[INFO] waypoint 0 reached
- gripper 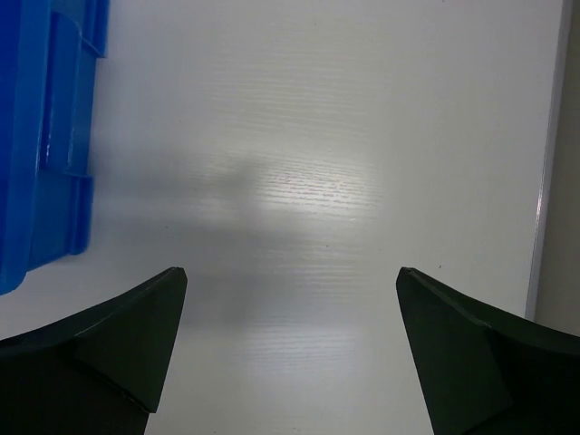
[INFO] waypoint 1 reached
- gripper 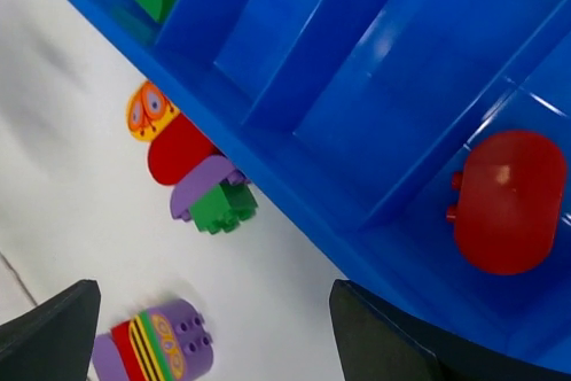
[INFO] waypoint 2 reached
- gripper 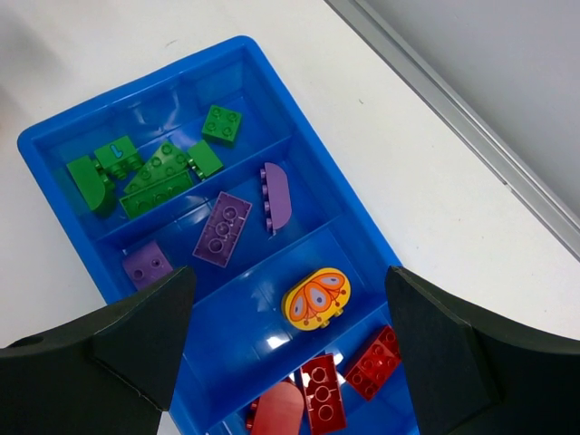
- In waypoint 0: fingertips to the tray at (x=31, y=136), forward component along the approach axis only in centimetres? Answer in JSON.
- {"result_cm": 5.4}
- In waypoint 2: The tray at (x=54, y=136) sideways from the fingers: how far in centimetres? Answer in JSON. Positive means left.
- {"left_cm": 17.7}
